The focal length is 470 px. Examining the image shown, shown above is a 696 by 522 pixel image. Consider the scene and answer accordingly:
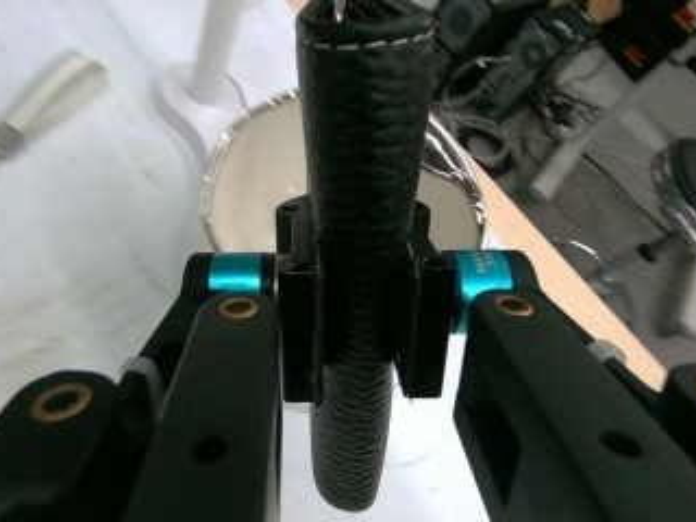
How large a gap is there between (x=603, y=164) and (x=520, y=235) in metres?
1.65

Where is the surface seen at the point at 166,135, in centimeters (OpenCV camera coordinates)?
(-11.8, -8.1, 29.7)

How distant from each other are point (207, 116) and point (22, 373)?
186 mm

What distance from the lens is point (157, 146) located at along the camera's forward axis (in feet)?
0.95

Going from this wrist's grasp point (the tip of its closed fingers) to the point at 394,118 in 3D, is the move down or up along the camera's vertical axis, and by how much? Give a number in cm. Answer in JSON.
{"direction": "up", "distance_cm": 3.3}

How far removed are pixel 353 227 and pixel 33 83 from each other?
0.947 ft

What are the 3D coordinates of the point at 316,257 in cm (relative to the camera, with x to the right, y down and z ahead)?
(-0.6, -0.1, 9.1)

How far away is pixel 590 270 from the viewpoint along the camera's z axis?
1429mm

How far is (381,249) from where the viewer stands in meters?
0.09

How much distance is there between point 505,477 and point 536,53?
1.64m

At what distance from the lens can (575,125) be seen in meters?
1.83

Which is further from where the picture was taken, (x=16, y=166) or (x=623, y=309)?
(x=623, y=309)

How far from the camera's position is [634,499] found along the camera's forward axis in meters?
0.05

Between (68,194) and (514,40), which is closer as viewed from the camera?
(68,194)

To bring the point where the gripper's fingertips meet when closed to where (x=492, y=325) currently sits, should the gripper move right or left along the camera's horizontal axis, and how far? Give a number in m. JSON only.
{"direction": "right", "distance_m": 0.022}

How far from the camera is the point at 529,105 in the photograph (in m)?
1.76

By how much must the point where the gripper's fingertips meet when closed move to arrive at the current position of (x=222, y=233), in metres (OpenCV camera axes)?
(-0.055, -0.020, 0.091)

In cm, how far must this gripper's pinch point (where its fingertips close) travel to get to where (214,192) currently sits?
11.6

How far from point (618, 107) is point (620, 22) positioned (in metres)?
1.08

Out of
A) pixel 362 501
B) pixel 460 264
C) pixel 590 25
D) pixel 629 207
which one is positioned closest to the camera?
pixel 460 264

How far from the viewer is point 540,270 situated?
38.9 cm

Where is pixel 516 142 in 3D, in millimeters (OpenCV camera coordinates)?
(564, -400, 1640)

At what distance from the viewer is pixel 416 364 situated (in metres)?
0.09

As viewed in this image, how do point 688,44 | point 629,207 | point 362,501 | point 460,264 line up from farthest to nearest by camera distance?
point 629,207 → point 688,44 → point 362,501 → point 460,264

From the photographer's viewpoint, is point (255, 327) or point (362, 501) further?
point (362, 501)

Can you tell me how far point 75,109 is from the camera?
0.914ft

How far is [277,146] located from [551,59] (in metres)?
1.49
